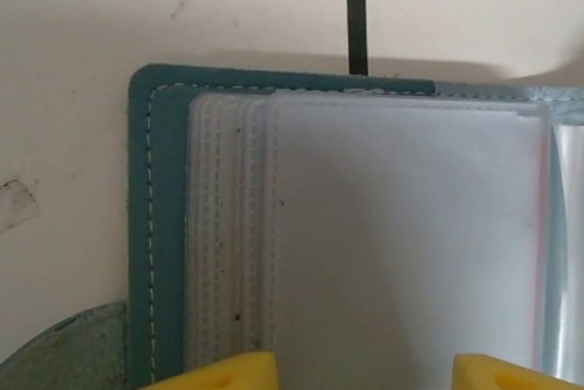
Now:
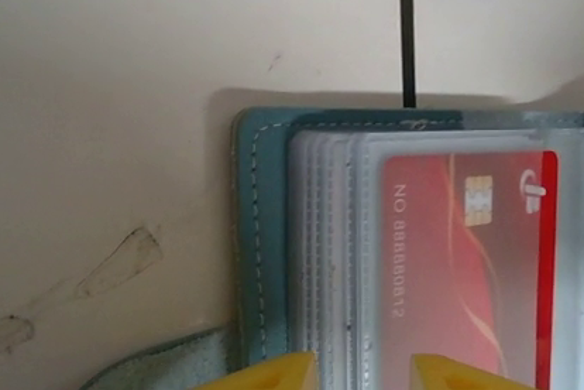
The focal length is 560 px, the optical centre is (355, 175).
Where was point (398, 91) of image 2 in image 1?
[342, 50]
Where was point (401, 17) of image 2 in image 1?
out of view
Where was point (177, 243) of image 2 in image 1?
[57, 200]
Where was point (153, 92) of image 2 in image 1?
[32, 39]
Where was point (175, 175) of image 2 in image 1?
[56, 128]
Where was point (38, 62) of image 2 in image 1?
out of view
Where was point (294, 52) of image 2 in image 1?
[203, 1]
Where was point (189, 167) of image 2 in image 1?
[73, 120]
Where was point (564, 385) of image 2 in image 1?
out of view
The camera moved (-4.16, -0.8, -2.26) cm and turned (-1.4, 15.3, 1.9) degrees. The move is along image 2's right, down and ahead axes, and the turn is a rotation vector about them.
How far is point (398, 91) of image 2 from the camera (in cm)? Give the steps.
In image 1: (342, 50)
Lens distortion: small
With the camera's turn undone = (342, 50) rotated by (1.4, -15.3, -1.9) degrees = (183, 33)
Disparity in x = 183 − 398 = -215 px
Pixels from centre = 183 − 355 = -172 px
Depth = (focal length × move right − pixels from centre × move ahead) / disparity = (560 × (-4.16) − (-172) × (-2.26)) / (-215) = (-2329.6 − 388.72) / (-215) = -2718.32 / (-215) = 12.6 cm
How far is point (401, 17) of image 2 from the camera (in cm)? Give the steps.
In image 1: out of view, so can't triangulate
Depth by eye ≈ 12.5 cm
